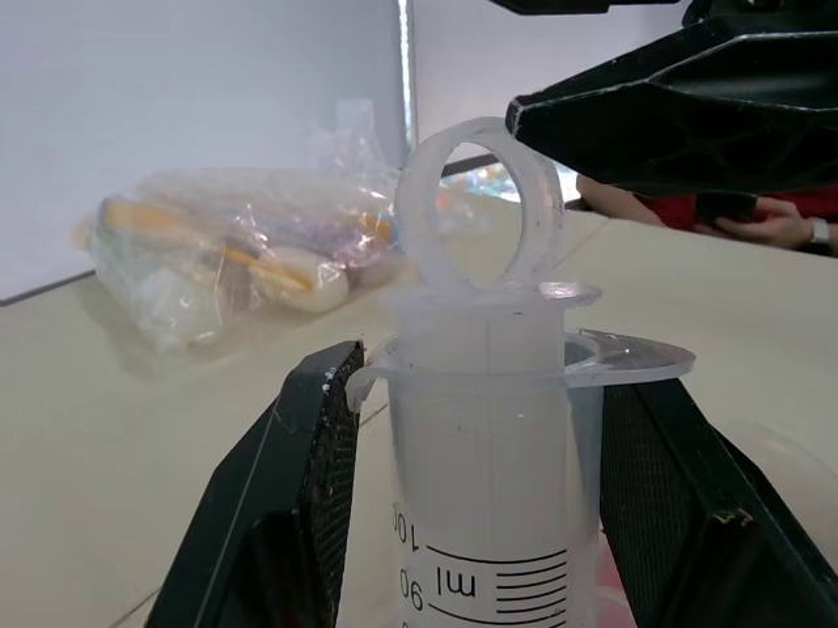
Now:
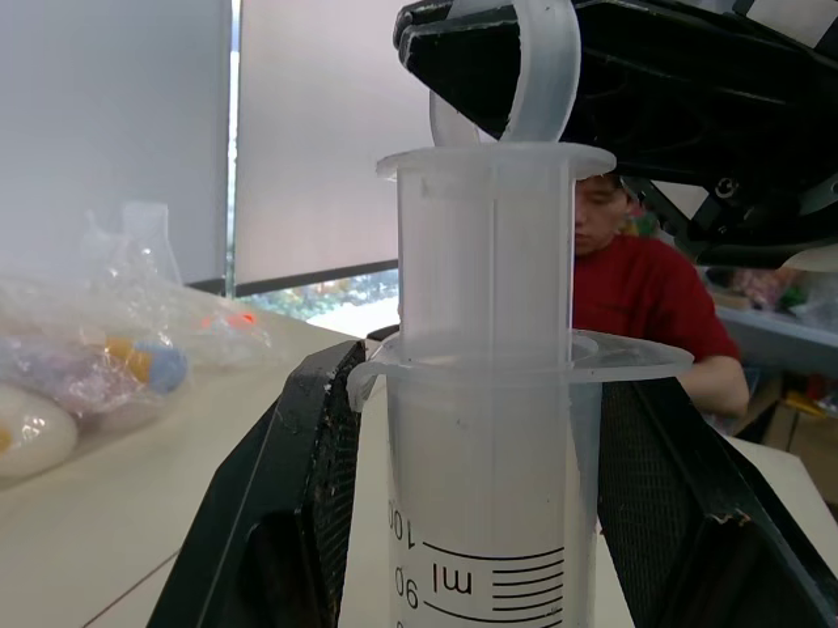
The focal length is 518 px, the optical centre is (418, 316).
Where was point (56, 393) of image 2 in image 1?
[334, 251]
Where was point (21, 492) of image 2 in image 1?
[323, 322]
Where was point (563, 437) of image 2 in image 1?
moved
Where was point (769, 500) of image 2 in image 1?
on the gripper
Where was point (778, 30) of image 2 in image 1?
out of view
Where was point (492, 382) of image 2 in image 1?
moved
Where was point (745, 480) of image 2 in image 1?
on the gripper
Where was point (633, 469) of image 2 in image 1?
on the gripper
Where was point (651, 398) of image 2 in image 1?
on the gripper
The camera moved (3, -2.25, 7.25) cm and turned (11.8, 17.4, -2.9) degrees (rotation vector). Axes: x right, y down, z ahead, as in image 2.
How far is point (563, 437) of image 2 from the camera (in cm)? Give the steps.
Same point in image 1: it moved, so can't triangulate
Depth ~ 7.8 cm
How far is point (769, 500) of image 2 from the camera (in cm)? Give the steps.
Same point in image 1: it moves with the camera, so can't triangulate
Depth ~ 6.1 cm
